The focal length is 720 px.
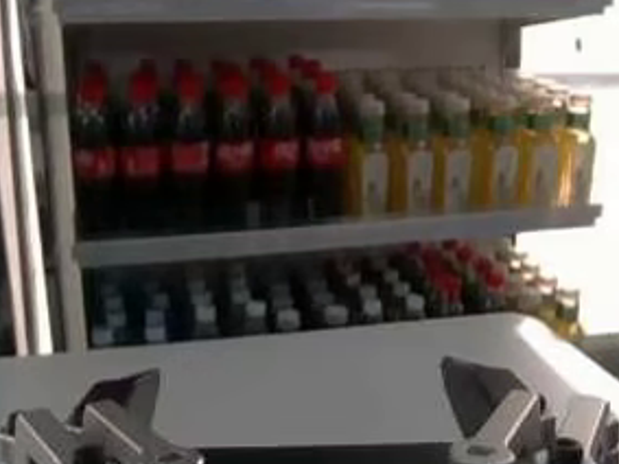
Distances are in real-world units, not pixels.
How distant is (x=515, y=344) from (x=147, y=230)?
0.677m

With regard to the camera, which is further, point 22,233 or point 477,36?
point 477,36

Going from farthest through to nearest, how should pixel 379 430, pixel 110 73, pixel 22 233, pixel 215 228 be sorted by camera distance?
pixel 110 73 → pixel 215 228 → pixel 22 233 → pixel 379 430

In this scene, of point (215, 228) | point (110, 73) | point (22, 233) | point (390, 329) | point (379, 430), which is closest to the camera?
point (379, 430)

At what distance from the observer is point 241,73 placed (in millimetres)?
1182

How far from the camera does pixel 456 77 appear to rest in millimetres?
1374

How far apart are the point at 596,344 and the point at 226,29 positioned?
4.255 ft

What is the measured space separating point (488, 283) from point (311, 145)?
40.3cm

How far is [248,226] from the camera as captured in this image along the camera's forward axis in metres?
1.151

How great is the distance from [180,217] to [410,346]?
620 mm

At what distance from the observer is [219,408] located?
1.658 feet

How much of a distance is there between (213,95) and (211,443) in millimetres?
752

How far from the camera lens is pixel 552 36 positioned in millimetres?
1554

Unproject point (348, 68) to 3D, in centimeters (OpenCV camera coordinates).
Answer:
(8.0, -33.7, 148.1)

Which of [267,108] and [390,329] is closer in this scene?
[390,329]

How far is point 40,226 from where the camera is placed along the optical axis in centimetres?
97.9

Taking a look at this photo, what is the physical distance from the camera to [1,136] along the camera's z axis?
92.6 cm

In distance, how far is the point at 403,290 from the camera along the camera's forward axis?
1275 mm

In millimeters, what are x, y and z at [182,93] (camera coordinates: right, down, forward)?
(-195, -213, 1088)

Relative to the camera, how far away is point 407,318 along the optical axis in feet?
3.998

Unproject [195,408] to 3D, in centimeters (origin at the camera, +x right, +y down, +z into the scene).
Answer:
(-8.1, 12.4, 50.4)

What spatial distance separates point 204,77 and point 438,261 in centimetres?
56.1
